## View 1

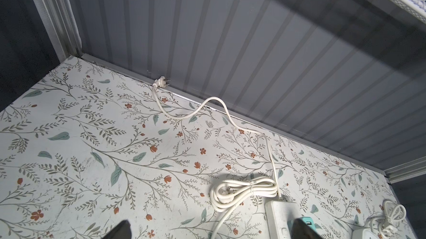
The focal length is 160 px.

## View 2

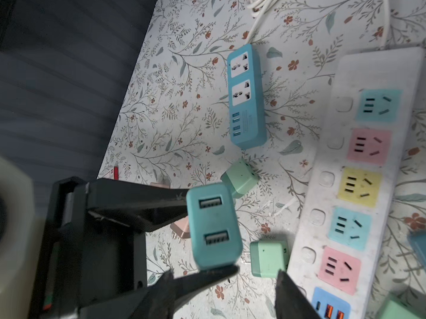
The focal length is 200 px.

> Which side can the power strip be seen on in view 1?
Right.
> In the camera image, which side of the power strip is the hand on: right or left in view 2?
Left.
